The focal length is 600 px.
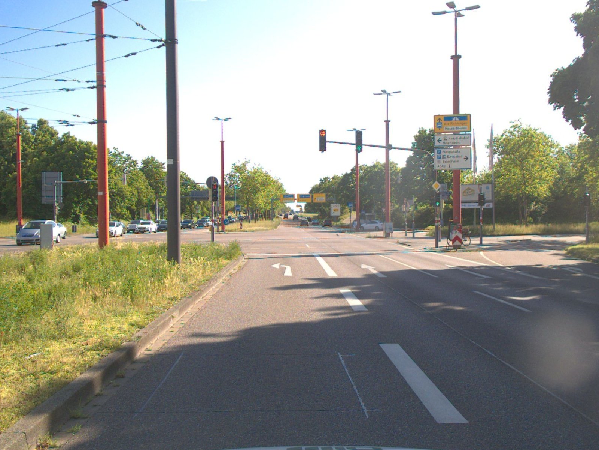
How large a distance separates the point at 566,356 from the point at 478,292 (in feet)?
20.7

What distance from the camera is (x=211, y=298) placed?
38.7 feet

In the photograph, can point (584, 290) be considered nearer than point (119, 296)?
No

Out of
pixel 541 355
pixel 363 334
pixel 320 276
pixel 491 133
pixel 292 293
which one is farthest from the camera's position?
pixel 491 133

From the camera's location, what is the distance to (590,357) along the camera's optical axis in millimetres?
6952

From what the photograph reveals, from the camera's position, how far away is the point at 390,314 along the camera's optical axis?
32.8ft

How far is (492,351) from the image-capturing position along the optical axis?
285 inches

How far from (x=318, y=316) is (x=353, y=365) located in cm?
336

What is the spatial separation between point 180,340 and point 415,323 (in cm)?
361

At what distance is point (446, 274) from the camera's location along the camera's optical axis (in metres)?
17.5

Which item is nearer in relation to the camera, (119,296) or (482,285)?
(119,296)

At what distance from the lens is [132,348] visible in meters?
6.53

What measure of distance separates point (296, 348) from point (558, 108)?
21567 millimetres

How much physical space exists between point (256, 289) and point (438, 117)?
22720 mm

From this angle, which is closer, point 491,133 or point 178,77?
point 178,77

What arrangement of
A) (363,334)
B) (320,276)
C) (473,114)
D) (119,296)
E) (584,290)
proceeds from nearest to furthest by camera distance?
(363,334), (119,296), (584,290), (320,276), (473,114)

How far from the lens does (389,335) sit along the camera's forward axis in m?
8.27

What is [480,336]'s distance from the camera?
26.8 feet

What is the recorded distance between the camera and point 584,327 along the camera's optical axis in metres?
8.87

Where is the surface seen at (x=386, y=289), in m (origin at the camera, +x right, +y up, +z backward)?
(1.98, -1.39, -13.72)

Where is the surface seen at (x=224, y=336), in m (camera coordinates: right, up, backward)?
(-0.99, -1.40, -8.00)

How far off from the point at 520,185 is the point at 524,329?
5591cm

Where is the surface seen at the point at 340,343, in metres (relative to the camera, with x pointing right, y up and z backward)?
(0.52, -1.42, -7.63)
